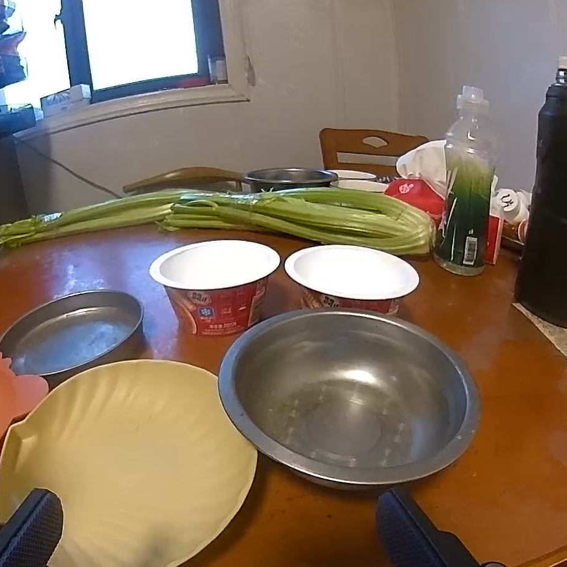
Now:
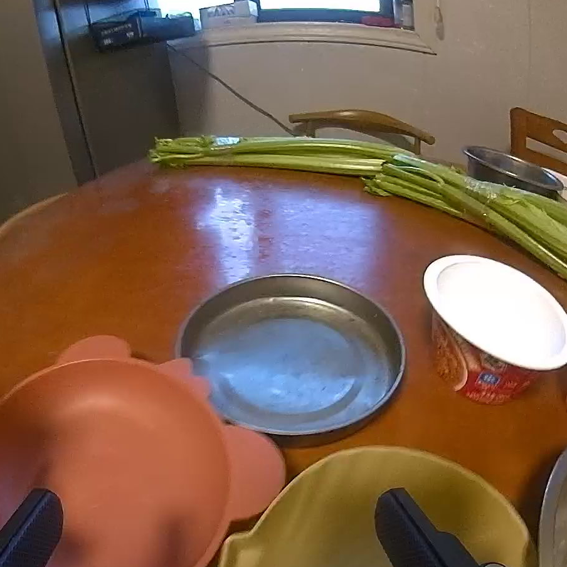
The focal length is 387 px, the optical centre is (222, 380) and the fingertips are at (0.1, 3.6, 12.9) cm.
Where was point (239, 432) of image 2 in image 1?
[23, 377]
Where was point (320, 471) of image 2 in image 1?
[71, 382]
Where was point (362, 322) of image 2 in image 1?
[123, 310]
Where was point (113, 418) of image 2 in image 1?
out of view
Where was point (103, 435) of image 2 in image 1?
out of view
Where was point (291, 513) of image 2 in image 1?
[56, 412]
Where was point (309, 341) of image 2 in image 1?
[87, 332]
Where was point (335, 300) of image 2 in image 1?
[107, 304]
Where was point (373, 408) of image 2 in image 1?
[112, 347]
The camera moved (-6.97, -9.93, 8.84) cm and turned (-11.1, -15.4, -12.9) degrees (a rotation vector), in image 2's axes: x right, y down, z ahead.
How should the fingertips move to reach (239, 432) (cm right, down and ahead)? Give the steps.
In image 1: (23, 377)
Lens distortion: large, but it has little effect on this depth
With the camera's turn undone = (23, 377) rotated by (11.1, 15.4, 12.9) degrees = (150, 274)
Shift in y = 274 - 432 = -158 px
Pixels from centre = 274 - 380 = -106 px
Depth = (focal length * move down - pixels from centre * move ahead) / shift = (387 * (-9.93) - (-106) * 8.84) / (-158) = (-3842.91 - (-937.04)) / (-158) = -2905.87 / (-158) = 18.4 cm
Right of the camera = (x - centre x) * depth / focal length = (239 - 222) * 18.4 / 387 = 0.8 cm
Down from the camera = (y - centre y) * depth / focal length = (432 - 380) * 18.4 / 387 = 2.5 cm
Offset = (right, down, depth) - fingertips = (0.8, 2.5, 18.4) - (0.1, 3.6, 12.9) = (0.7, -1.1, 5.5) cm
Would the fingertips close on that exact spot? no
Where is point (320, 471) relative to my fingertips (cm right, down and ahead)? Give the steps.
In image 1: (71, 382)
Lens distortion: small
With the camera's turn undone = (71, 382) rotated by (11.1, 15.4, 12.9) degrees = (191, 287)
Shift in y = 287 - 471 = -184 px
Pixels from centre = 287 - 380 = -93 px
Depth = (focal length * move down - pixels from centre * move ahead) / shift = (387 * (-9.93) - (-93) * 8.84) / (-184) = (-3842.91 - (-822.12)) / (-184) = -3020.79 / (-184) = 16.4 cm
Right of the camera ~ 4.3 cm
Down from the camera ~ 4.0 cm
Offset = (right, down, depth) - fingertips = (4.3, 4.0, 16.4) - (0.1, 3.6, 12.9) = (4.2, 0.4, 3.5) cm
Would the fingertips close on that exact spot? no
